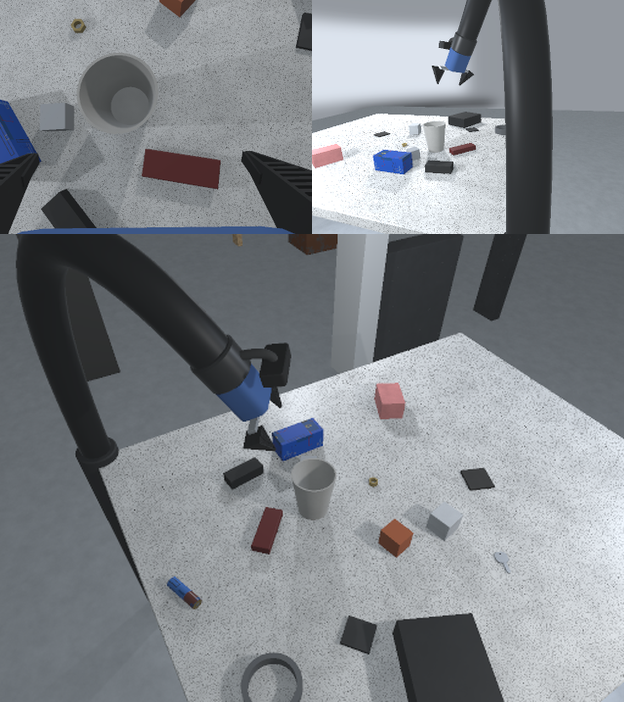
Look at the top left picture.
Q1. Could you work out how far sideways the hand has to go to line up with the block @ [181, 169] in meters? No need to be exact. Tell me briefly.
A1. That's 0.06 meters to the right.

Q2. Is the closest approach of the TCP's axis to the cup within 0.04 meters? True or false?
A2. false

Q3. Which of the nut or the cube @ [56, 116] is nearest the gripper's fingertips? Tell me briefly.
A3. I'd say the cube.

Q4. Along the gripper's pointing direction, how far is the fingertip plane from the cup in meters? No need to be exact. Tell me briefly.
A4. Something like 0.26 meters.

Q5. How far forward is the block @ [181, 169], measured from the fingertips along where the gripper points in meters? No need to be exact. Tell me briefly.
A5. 0.19 meters from the fingertips.

